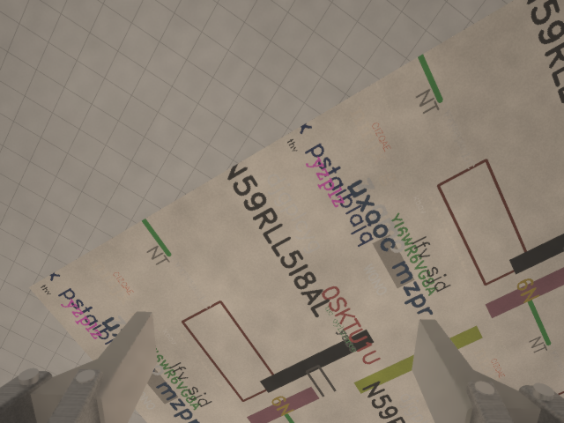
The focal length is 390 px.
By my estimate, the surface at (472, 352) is 211 millimeters from the camera.
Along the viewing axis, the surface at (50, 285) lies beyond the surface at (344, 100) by 27 millimeters.
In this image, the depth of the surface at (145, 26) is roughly 163 millimeters.
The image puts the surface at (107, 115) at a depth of 173 millimeters.
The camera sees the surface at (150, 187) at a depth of 183 millimeters.
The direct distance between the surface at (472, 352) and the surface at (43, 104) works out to 246 millimeters.
